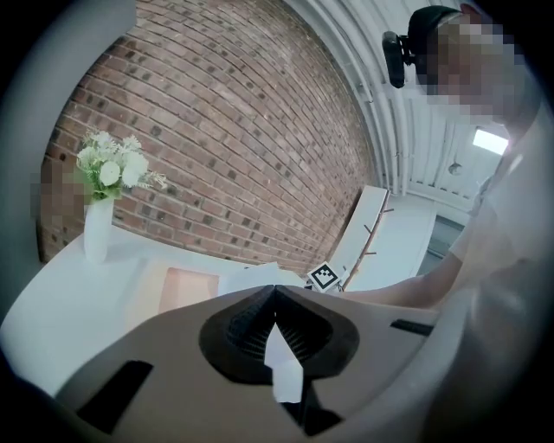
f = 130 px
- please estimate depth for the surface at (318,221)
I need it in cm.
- ~109.6 centimeters.
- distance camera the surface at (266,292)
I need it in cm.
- ~9.5 centimeters.
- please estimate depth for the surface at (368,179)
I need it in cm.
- ~156.1 centimeters.
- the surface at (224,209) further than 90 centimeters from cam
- No.
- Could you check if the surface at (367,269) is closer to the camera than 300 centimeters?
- Yes.
